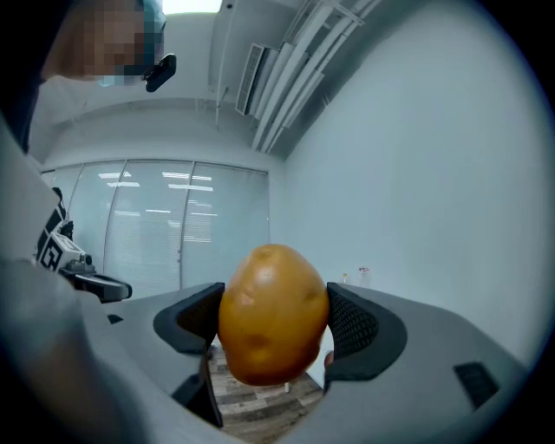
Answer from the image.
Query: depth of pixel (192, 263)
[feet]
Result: about 4.5 feet
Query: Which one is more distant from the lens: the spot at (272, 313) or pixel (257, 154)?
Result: pixel (257, 154)
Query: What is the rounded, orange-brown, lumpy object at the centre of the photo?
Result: It appears to be a potato or a model of one.
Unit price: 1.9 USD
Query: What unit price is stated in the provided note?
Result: 1.9 USD
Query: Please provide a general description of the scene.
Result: A gripper is seen at close range in an indoor room with pale walls, tall glass panels and exposed ducts or pipes near the ceiling. A rounded item is held between its jaws, and part of a person is visible at the left. A section of wood-patterned floor can be seen below.
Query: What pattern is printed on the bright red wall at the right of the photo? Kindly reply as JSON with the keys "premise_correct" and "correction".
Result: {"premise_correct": false, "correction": "The wall at the right is plain and pale, not bright red, and no printed pattern is visible on it."}
